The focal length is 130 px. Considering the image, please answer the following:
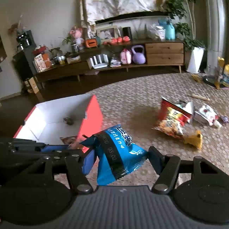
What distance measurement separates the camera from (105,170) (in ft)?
0.383

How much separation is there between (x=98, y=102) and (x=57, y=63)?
1918 millimetres

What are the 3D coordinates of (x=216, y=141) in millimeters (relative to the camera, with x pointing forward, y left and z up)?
(301, -303, -79)

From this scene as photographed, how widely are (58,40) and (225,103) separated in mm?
2454

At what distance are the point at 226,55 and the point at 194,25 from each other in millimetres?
573

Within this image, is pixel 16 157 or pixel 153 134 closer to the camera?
pixel 16 157

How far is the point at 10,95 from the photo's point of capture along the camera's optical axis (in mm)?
2606

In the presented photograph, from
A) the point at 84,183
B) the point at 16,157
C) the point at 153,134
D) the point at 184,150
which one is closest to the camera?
the point at 84,183

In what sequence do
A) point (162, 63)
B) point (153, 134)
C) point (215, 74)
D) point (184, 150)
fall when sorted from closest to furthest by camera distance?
point (184, 150) → point (153, 134) → point (215, 74) → point (162, 63)

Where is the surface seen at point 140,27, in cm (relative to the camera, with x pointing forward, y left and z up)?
(160.5, -36.2, 127.4)

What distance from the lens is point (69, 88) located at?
195.2 centimetres

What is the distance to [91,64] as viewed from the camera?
1881 millimetres

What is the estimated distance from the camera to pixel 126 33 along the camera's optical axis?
1621 mm

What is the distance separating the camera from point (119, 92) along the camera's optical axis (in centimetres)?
60.8

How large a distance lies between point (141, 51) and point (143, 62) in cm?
16.0

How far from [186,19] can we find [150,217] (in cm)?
198.0

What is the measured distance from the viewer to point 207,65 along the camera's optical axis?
1452mm

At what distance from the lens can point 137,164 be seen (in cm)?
12.4

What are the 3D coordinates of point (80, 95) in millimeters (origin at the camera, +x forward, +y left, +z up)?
(441, 117, 63)

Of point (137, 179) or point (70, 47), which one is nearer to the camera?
point (137, 179)

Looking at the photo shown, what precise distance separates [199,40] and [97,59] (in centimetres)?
151.9

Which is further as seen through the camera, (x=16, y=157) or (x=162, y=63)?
(x=162, y=63)

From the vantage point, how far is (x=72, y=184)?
0.192ft
